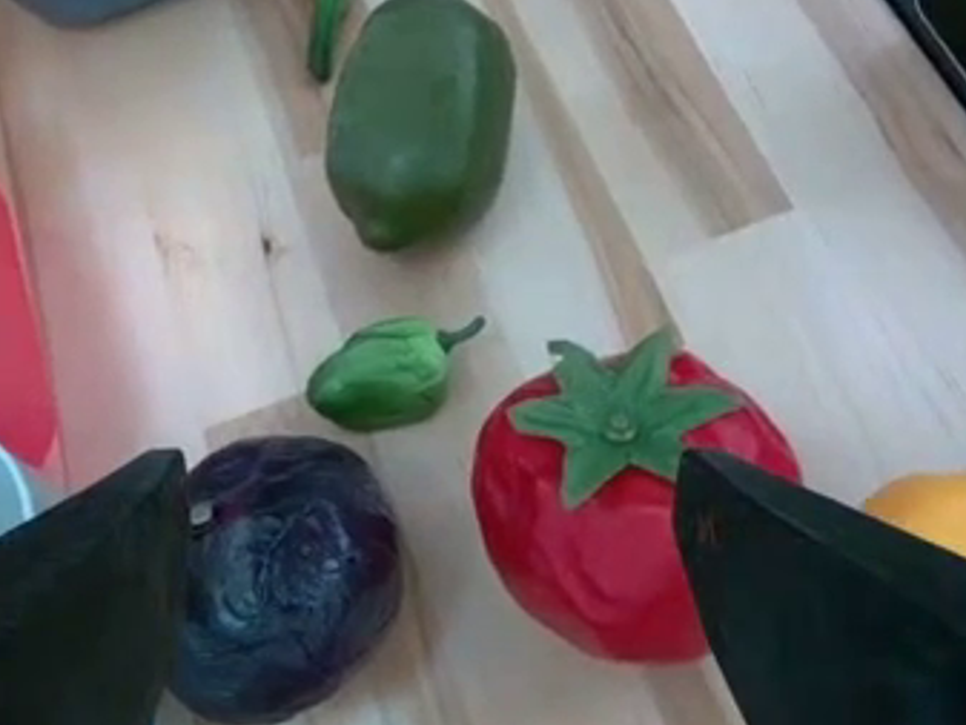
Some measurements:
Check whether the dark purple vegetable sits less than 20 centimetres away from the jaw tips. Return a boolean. True
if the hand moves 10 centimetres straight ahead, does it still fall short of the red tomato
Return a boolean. False
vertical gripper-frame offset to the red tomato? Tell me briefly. Around 3.5 centimetres down, I think.
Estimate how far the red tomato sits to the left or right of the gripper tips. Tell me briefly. Approximately 4.1 centimetres to the right.
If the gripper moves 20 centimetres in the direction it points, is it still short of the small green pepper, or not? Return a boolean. False
